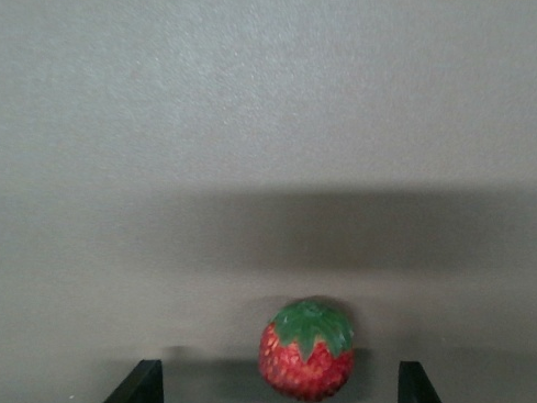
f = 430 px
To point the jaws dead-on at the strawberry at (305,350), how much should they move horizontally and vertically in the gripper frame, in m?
0.010 m to the right; 0.019 m up.
